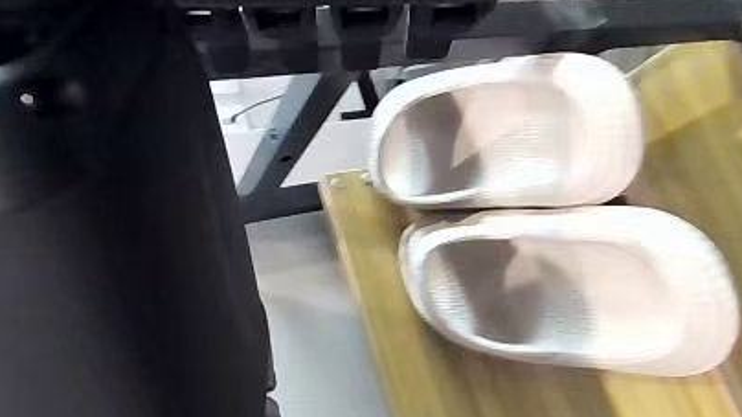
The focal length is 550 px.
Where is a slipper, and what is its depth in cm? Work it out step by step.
Pixel: (539, 129)
Opposite edges: (371, 130), (641, 130)
Apparent size = 641 - 371 = 270 px
True size ≈ 16.3 cm
Depth = focal length * true size / apparent size = 550 * 16.3 / 270 = 33.2 cm
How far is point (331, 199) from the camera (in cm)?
47.0
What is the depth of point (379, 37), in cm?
11.0
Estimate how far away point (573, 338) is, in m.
0.316
